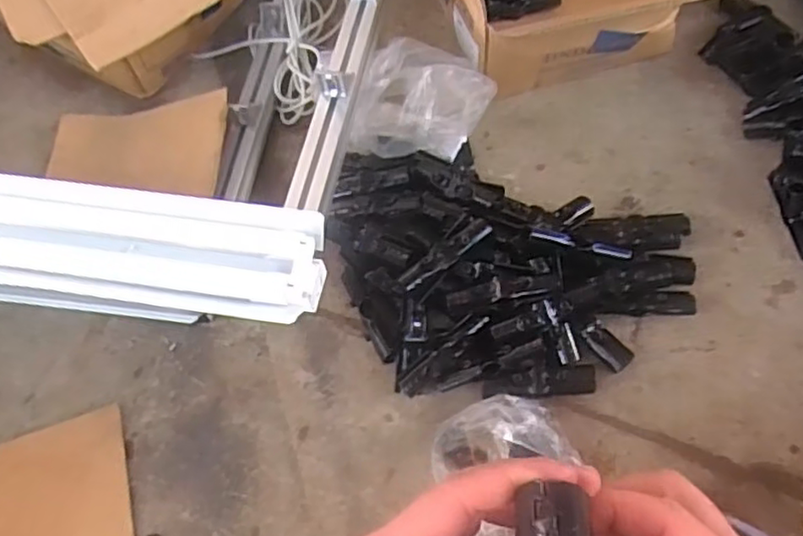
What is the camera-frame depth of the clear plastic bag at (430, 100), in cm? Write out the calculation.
Edge pixels: (361, 85), (481, 119)
Physical span across the view ≈ 17.3 cm
Span in the image = sqrt((481 - 361)^2 + (119 - 85)^2) = 125 px
Focal length ≈ 650 px
Depth = focal length * physical span / span in the image = 650 * 17.3 / 125 = 90.0 cm
